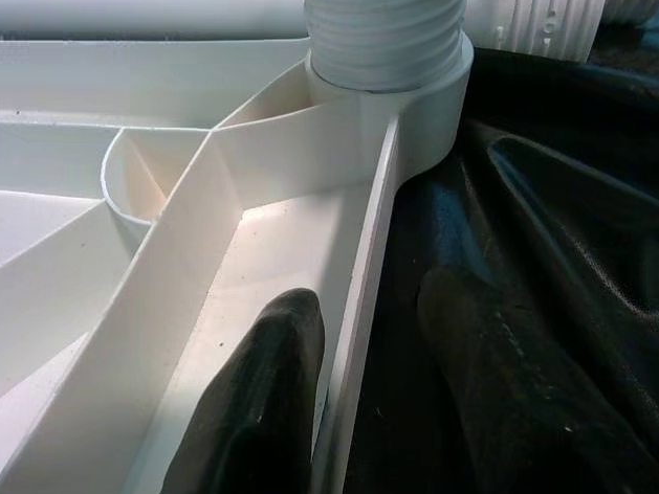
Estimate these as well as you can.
(1) Depth of point (409,44) from the viewer?
Solution: Somewhere near 11.8 cm.
(2) What distance is point (200,140) from the camera at?
Solution: Somewhere near 14.9 cm.
(3) Range to point (276,241)?
Solution: Roughly 15.5 cm from the viewpoint.
(4) Okay, point (377,73) versus point (558,144): which one's closer to the camera?
Solution: Point (377,73), it seems.
(5) camera to point (290,194) distance pls
Solution: The camera is 16.2 cm from point (290,194).
(6) Would point (330,30) be more than 8 cm from the camera in this shot?
Solution: yes
(7) what's the real distance point (409,44) to point (200,140)
Solution: roughly 7.6 cm
